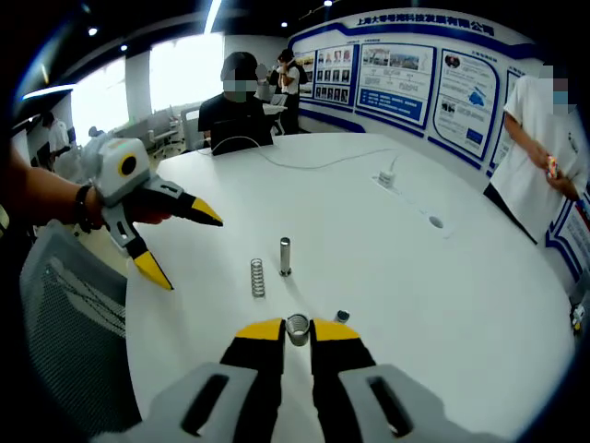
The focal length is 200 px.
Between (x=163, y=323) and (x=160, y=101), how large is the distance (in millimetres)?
4580

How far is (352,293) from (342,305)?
0.072ft

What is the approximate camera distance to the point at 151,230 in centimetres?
29.5

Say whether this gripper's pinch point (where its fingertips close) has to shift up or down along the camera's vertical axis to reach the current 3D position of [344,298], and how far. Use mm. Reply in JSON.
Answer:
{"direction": "down", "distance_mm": 27}

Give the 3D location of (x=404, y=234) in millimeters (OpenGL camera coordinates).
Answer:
(196, -14, -323)

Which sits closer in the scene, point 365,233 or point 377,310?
point 377,310

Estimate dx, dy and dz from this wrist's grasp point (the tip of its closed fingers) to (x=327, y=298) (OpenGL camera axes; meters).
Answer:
(0.032, -0.025, -0.100)

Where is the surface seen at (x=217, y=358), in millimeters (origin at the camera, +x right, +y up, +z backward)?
(-85, -137, -157)

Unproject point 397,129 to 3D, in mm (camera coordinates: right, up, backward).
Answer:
(1242, 1221, -1980)

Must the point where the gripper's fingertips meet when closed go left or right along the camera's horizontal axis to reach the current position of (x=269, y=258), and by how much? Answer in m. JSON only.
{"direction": "left", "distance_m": 0.044}

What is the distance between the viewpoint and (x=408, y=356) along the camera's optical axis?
0.526 feet

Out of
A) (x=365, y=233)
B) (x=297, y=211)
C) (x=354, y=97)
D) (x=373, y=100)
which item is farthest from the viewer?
(x=354, y=97)

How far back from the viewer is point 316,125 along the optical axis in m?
3.467

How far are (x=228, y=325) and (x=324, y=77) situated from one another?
12.447ft

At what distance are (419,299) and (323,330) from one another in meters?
0.210

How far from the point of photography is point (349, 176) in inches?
19.38

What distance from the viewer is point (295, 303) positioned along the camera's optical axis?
0.219 meters

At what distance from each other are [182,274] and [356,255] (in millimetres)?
256

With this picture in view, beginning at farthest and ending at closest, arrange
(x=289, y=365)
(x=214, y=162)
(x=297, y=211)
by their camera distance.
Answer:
(x=214, y=162), (x=297, y=211), (x=289, y=365)

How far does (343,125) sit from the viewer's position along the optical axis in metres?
2.828

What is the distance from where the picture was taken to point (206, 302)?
0.679ft

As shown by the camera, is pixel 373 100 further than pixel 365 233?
Yes

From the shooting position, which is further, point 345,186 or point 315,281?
point 345,186

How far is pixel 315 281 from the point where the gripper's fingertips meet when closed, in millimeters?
121

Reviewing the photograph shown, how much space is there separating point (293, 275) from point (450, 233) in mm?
356

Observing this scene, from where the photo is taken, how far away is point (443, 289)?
0.230 meters

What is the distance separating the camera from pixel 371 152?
69.1cm
